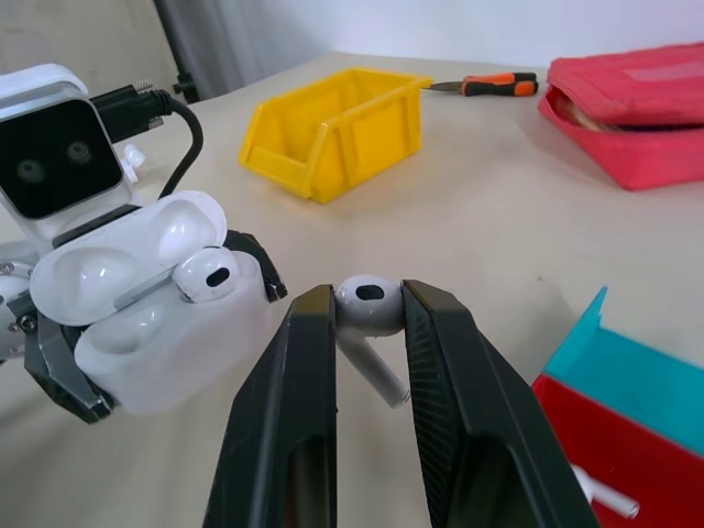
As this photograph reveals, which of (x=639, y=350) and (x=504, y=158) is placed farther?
(x=504, y=158)

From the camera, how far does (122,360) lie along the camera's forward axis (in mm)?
110

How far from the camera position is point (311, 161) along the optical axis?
382mm

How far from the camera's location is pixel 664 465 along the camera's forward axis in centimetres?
16.2

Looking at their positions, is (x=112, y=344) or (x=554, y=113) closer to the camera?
(x=112, y=344)

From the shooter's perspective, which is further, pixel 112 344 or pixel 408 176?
pixel 408 176

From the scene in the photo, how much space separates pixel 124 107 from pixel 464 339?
174 mm

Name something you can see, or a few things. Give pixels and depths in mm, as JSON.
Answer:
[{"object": "tiny light earbud", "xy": [370, 301], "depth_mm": 99}]

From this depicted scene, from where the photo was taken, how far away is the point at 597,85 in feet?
1.293

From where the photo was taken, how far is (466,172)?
0.430 meters

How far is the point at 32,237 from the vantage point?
0.552ft

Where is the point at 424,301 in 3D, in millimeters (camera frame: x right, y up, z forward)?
(15, -8, 84)

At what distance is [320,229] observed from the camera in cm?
38.6

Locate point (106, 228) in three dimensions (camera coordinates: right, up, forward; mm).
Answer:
(-69, 10, 124)

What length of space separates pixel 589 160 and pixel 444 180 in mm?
136

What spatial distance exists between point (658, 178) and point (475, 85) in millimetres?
301

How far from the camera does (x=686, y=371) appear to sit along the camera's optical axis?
21.4 centimetres
